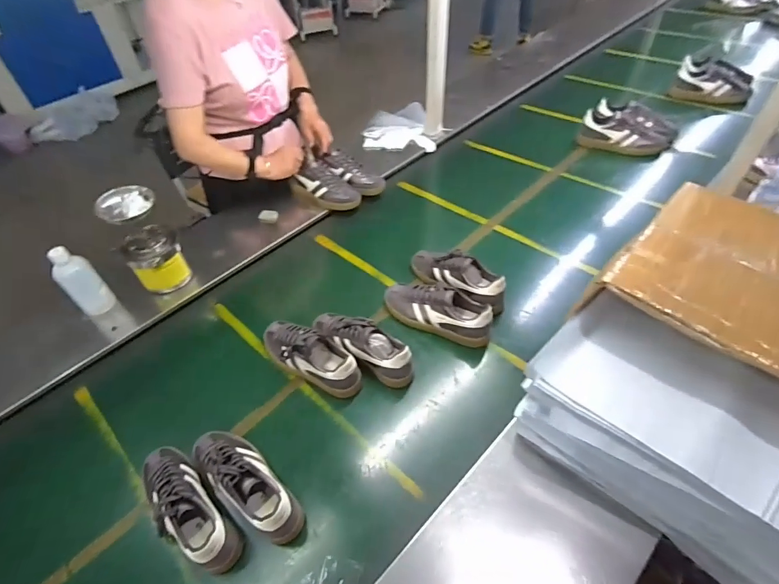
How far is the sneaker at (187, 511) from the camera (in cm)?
67.6
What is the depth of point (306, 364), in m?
0.801
